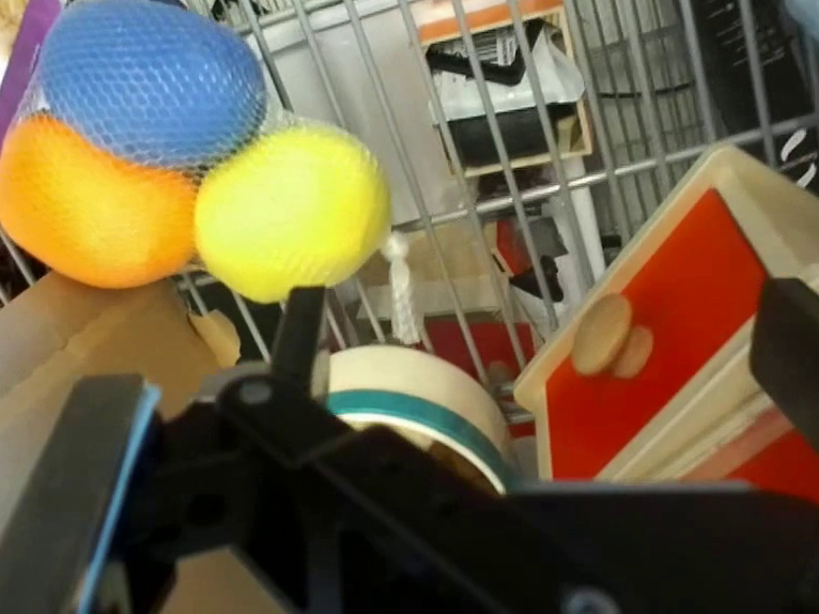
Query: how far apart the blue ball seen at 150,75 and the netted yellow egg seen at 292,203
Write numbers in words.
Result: Three inches.
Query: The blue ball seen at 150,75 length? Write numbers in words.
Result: Three inches.
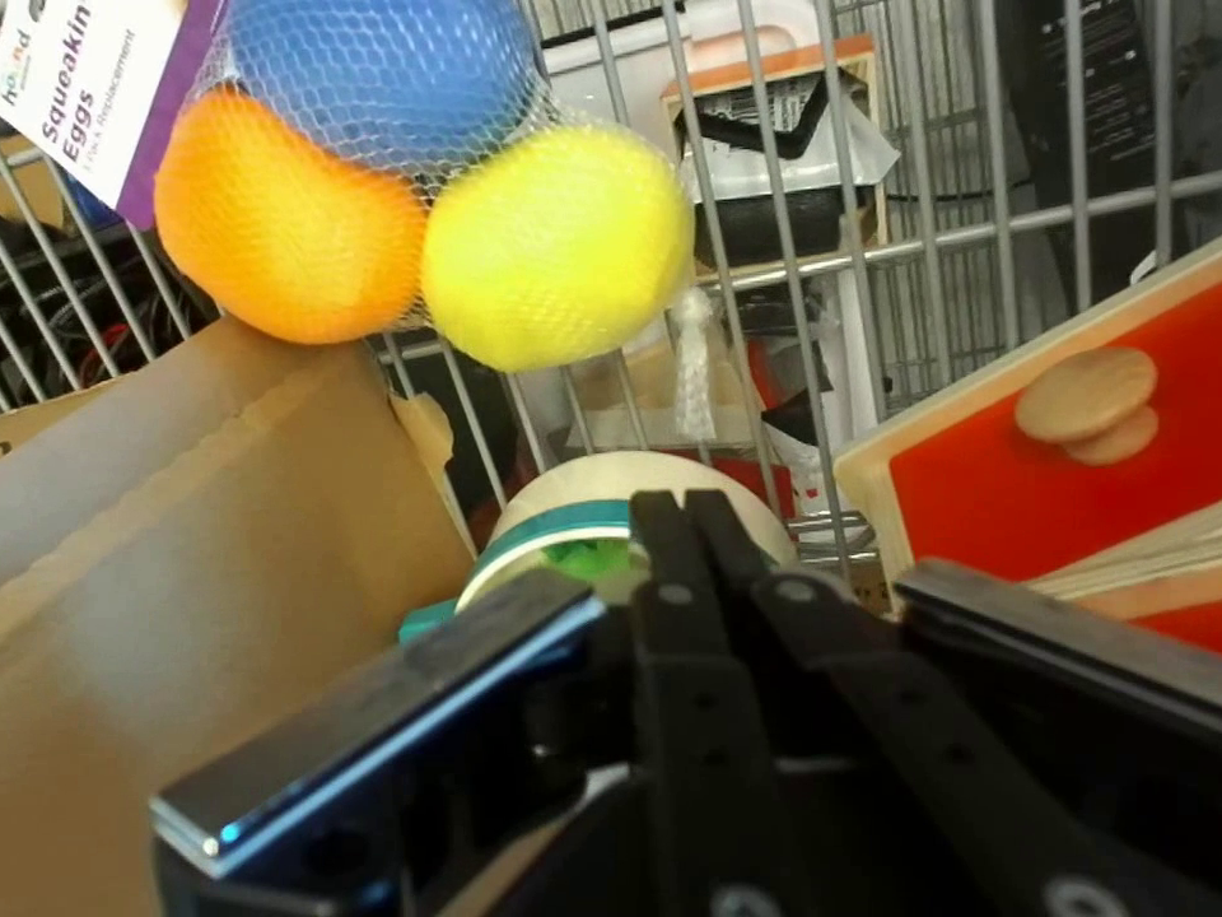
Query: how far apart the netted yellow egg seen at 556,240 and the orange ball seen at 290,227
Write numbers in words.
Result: Three inches.
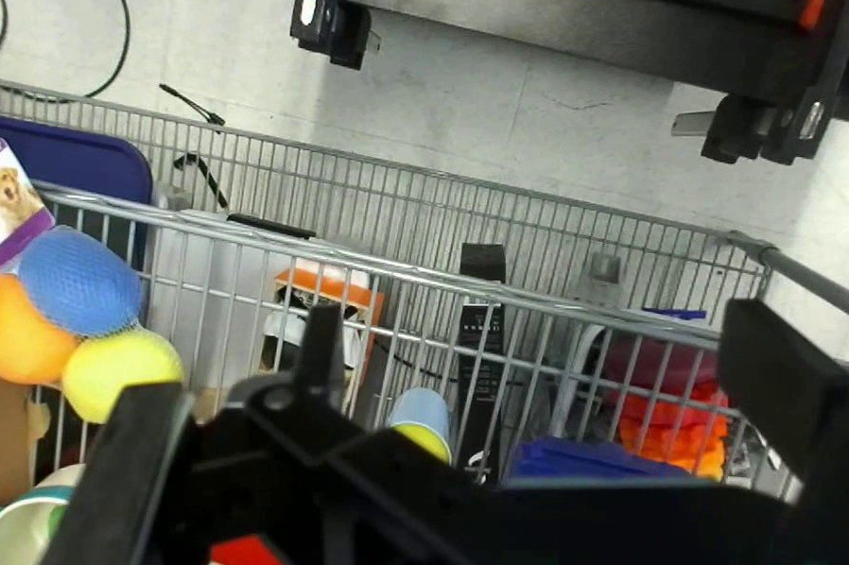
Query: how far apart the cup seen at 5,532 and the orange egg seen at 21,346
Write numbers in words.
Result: Six inches.
